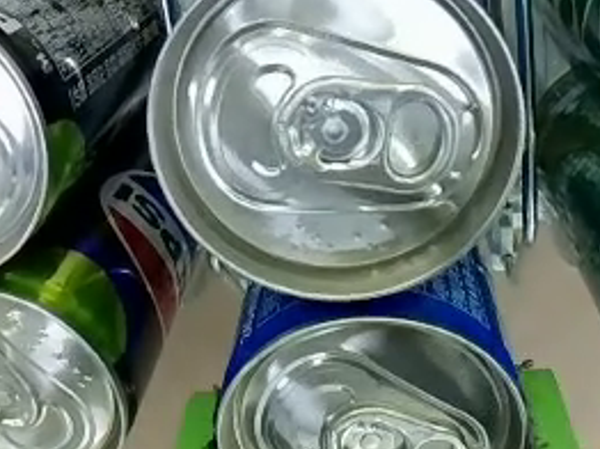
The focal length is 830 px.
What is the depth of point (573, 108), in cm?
21.7
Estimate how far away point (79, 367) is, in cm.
15.0
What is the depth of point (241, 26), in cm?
10.9
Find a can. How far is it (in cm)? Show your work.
Pixel: (372, 420)
Opposite edges: (218, 435), (519, 389)
Size in pixels = √((519 - 218)² + (435 - 389)²) = 304 px
Physical size ≈ 4.6 cm
Distance from the camera = focal length · physical size / size in pixels = 830 · 4.6 / 304 = 12.6 cm
